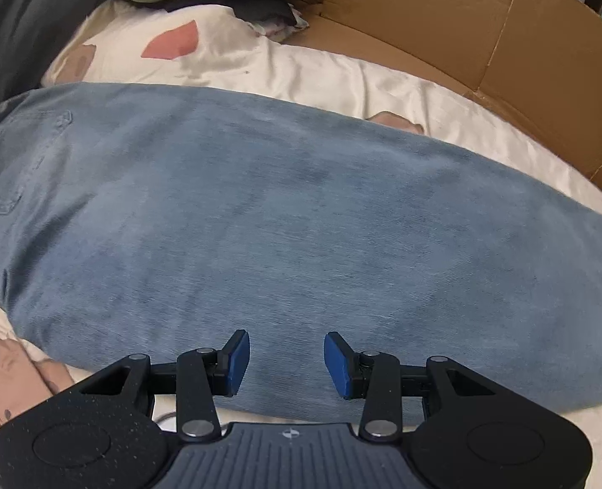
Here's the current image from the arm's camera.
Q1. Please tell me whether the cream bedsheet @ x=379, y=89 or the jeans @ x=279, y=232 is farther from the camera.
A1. The cream bedsheet.

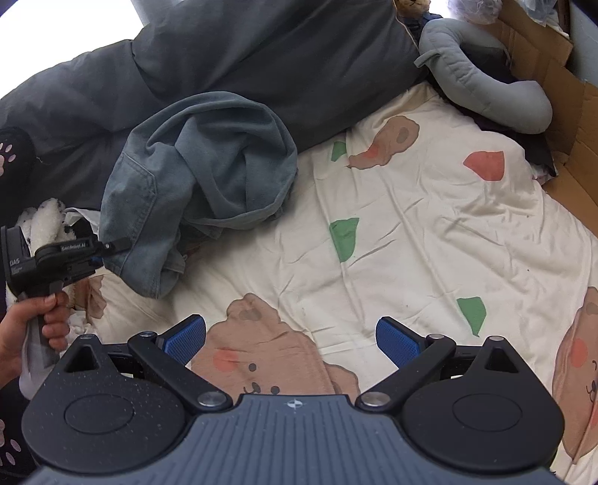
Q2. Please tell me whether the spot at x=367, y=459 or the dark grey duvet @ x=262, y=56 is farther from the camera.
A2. The dark grey duvet @ x=262, y=56.

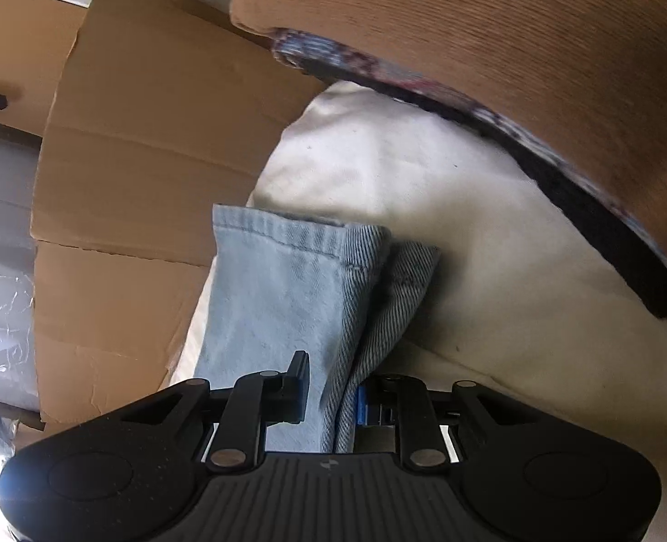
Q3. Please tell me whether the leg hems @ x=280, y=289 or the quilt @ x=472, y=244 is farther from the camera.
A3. The leg hems.

